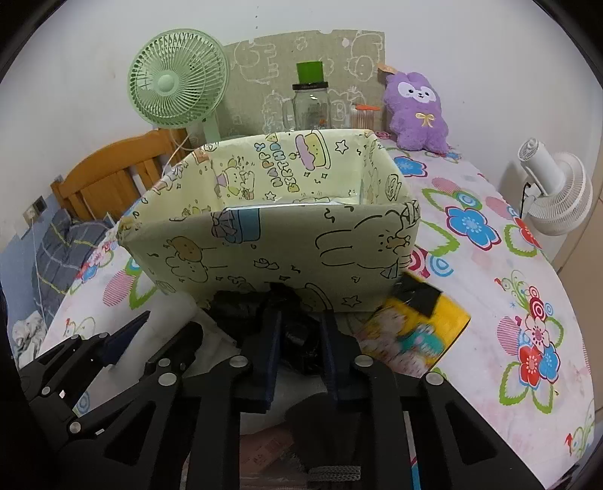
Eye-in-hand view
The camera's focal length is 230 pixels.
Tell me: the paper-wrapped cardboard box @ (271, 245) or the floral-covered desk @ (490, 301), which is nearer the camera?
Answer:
the paper-wrapped cardboard box
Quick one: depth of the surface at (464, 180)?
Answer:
about 31 cm
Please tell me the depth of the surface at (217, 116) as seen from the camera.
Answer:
about 52 cm
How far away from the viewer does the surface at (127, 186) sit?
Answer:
about 66 cm
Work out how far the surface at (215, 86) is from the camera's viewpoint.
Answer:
about 31 cm
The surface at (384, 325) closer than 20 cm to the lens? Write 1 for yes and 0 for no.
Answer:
1
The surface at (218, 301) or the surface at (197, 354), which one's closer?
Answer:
the surface at (197, 354)
